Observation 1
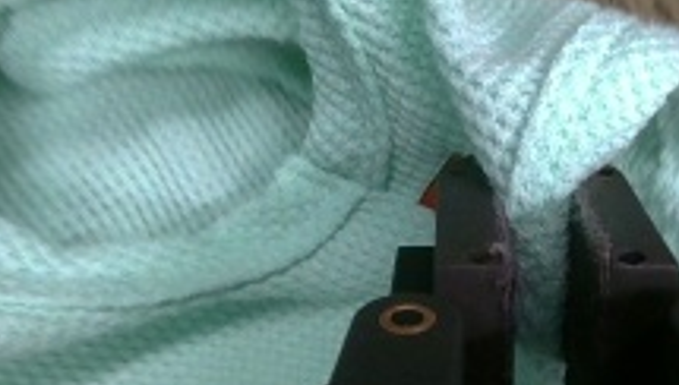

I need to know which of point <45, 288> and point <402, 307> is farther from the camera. point <45, 288>
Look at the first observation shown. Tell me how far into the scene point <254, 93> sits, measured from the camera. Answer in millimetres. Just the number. 117
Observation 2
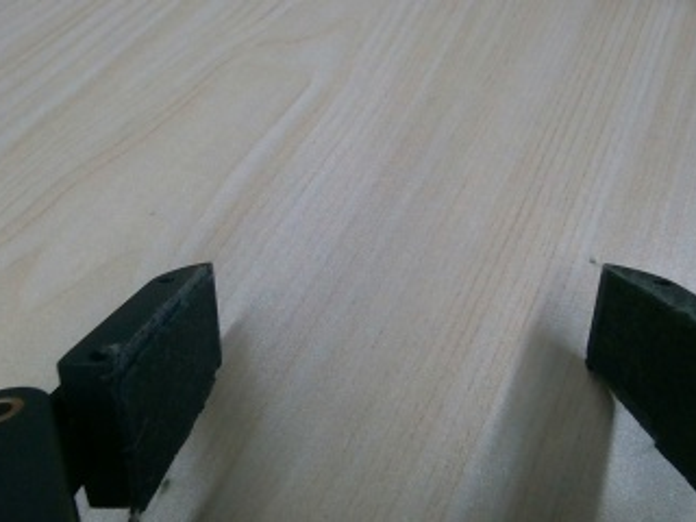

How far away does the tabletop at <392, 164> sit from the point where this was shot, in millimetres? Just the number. 128
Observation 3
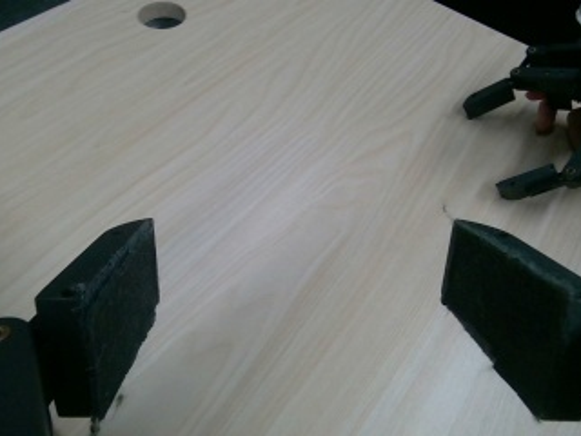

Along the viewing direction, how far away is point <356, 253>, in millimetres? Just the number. 285
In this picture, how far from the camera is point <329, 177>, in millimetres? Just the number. 318
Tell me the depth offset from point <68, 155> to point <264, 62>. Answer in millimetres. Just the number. 86
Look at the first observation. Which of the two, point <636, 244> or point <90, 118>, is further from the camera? point <90, 118>
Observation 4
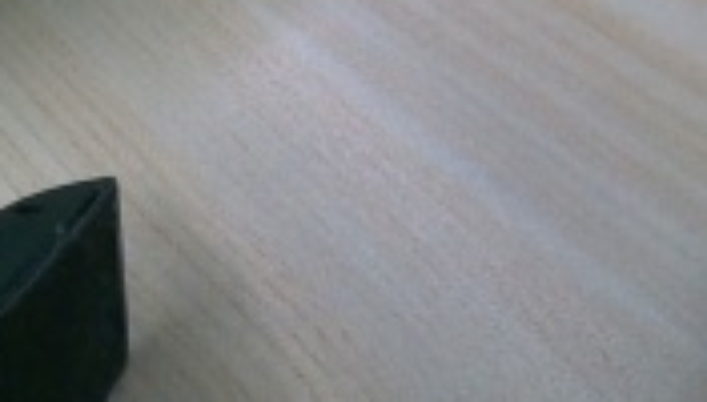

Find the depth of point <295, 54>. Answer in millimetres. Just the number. 125
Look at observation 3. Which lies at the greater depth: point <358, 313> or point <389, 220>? point <389, 220>
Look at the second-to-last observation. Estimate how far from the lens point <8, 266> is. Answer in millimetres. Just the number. 247
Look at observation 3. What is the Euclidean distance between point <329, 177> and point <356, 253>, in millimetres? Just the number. 69
